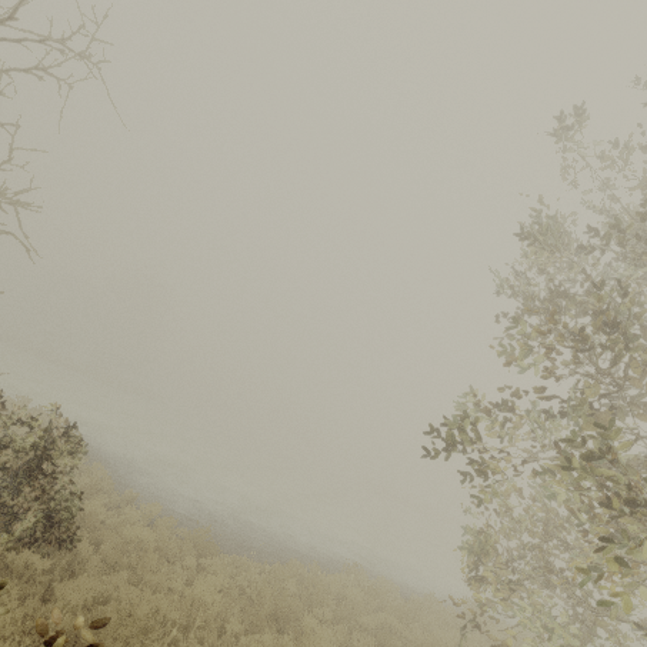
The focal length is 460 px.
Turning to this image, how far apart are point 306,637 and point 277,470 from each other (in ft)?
111

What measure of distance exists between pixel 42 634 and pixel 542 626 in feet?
26.1

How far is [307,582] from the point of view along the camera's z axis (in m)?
10.1

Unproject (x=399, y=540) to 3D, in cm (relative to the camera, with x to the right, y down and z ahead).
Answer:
(477, 1401, 2938)

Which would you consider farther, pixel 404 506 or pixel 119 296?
pixel 119 296

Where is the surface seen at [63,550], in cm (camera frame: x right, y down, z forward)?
(-458, 400, 769)

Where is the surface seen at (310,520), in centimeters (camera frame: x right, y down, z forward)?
(-71, 996, 2276)

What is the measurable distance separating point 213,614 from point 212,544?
3171mm

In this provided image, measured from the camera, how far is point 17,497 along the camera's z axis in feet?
24.7

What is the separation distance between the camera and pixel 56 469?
7171mm

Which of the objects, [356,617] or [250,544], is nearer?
[356,617]

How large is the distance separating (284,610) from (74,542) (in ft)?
13.7

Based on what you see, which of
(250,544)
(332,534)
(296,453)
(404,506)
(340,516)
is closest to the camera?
(250,544)

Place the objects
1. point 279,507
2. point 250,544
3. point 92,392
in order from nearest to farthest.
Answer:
point 250,544 → point 279,507 → point 92,392

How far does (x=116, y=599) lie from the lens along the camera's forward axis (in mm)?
6971

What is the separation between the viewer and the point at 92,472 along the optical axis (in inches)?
527

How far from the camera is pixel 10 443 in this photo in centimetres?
709

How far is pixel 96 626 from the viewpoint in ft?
7.21

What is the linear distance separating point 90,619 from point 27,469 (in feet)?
9.15

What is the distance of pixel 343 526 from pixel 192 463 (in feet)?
30.2

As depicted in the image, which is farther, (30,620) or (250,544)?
(250,544)
